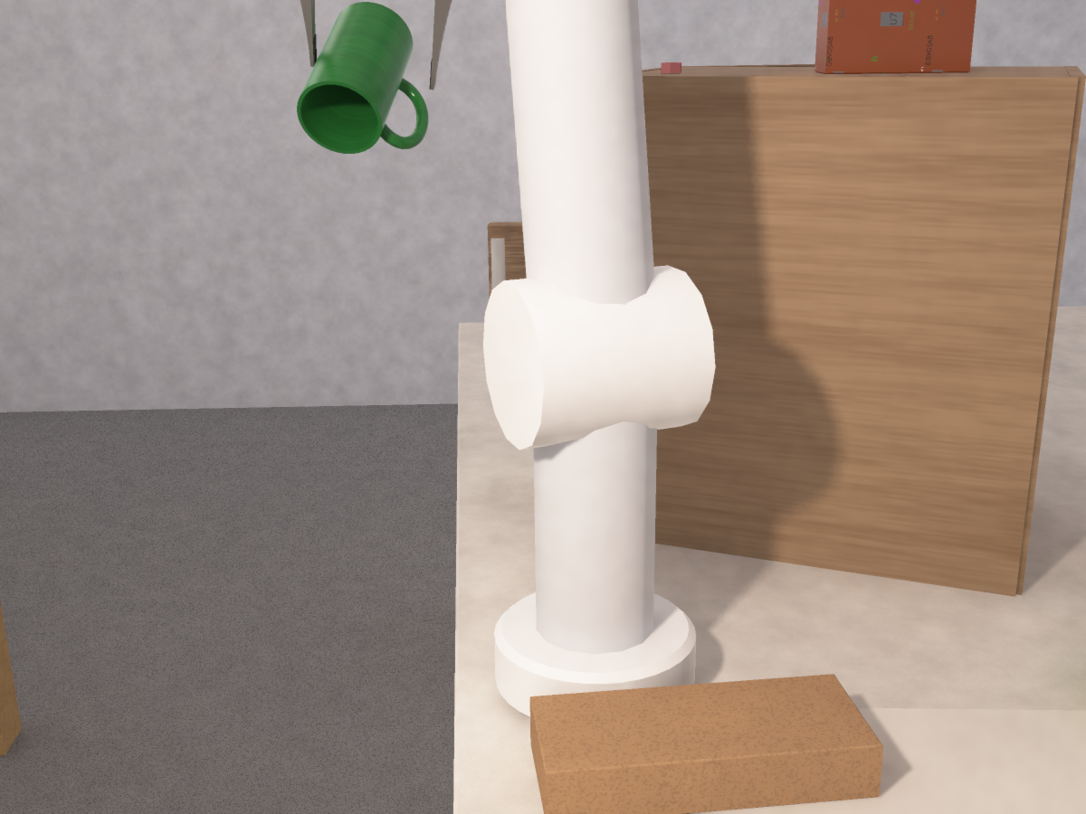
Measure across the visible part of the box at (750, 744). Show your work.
True size: about 16.0 cm
Opposite edges: (534, 760), (874, 735)
Size in pixels = sqrt((874 - 534)^2 + (760 - 735)^2) = 341 px
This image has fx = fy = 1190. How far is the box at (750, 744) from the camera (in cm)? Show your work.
Distance = focal length * true size / size in pixels = 1190 * 16.0 / 341 = 55.8 cm
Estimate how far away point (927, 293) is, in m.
0.72
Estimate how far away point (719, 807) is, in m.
0.55
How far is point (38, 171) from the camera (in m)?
3.79
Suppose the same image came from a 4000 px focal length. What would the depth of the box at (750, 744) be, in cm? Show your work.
Distance = focal length * true size / size in pixels = 4000 * 16.0 / 341 = 187.7 cm
